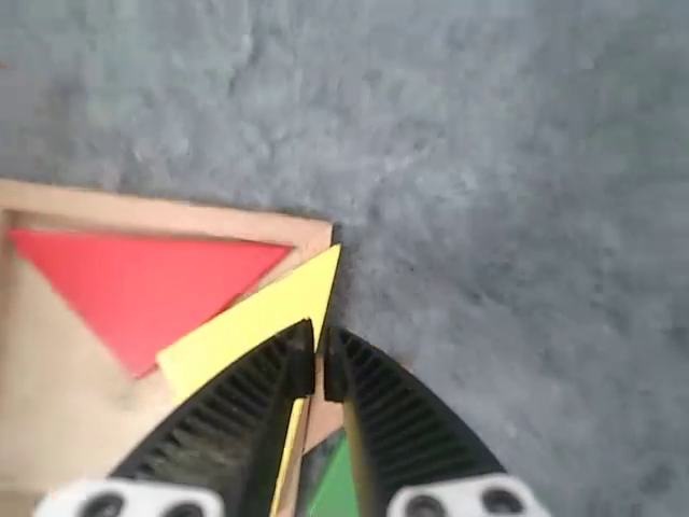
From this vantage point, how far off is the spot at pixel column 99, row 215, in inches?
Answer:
Approx. 6.5in
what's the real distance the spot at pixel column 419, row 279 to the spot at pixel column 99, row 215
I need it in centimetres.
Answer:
Approx. 11.2cm
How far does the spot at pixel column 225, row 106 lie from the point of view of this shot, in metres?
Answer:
Approx. 0.174m
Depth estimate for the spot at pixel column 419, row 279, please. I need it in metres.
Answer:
Approx. 0.174m
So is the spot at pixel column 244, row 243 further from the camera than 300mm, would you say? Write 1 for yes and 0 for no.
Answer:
0
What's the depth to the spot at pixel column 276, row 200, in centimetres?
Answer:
Approx. 17.4cm
